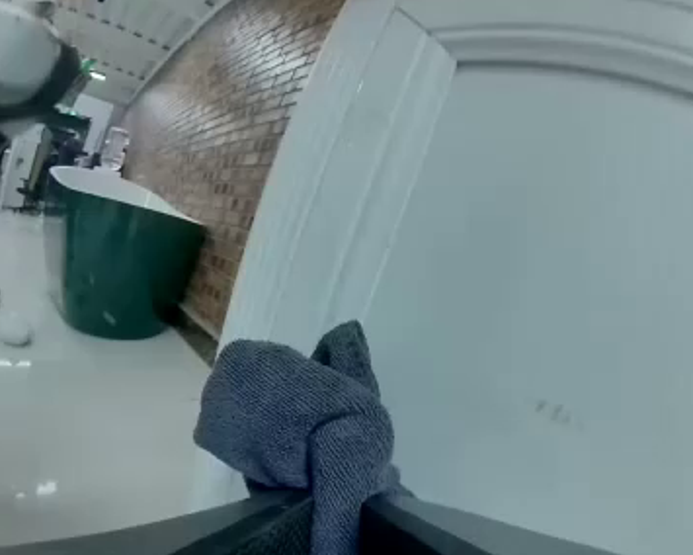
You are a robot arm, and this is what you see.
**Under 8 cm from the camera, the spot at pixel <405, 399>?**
Nope.

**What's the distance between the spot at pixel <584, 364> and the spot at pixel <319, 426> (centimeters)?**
They're about 9.6 cm apart.

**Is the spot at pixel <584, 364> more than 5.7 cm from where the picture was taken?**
Yep.

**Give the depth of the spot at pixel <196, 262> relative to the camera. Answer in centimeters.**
Somewhere near 127.4 cm.

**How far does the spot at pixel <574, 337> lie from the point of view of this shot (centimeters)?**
Depth: 8.8 cm.

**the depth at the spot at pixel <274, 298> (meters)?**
Somewhere near 0.182 m.

